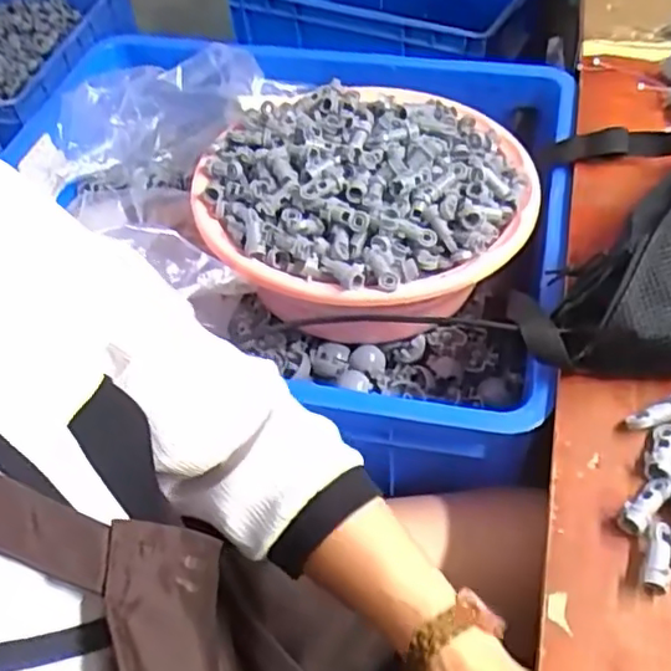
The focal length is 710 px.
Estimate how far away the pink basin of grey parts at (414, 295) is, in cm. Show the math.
Edge pixels: (189, 209), (540, 209)
True size ≈ 36.7 cm
Apparent size = 540 - 189 = 351 px
Distance from the camera = focal length * true size / apparent size = 710 * 36.7 / 351 = 74.2 cm
